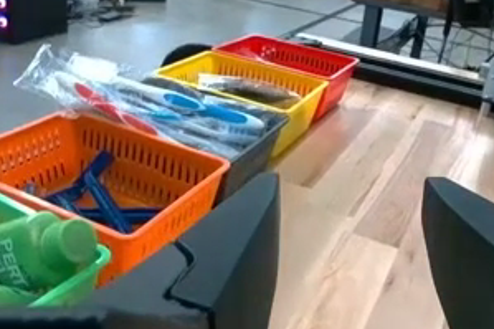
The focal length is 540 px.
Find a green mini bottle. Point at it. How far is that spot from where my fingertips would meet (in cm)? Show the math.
Where the fingertips would meet: pixel (357, 209), depth ≈ 11.0 cm
Green mini bottle: pixel (33, 250), depth ≈ 25.9 cm
Forward = object depth - fingertip depth = 25.9 - 11.0 = 14.9 cm
Right of the fingertips ≈ -14.3 cm
Down from the fingertips ≈ 4.6 cm
Distance = √(forward² + right² + down²) = √(14.9² + (-14.3)² + 4.6²) = 21.2 cm
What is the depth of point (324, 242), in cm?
40.4
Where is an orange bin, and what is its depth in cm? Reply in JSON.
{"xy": [166, 176], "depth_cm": 40.3}
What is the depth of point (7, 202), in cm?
30.0
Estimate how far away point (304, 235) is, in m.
0.408
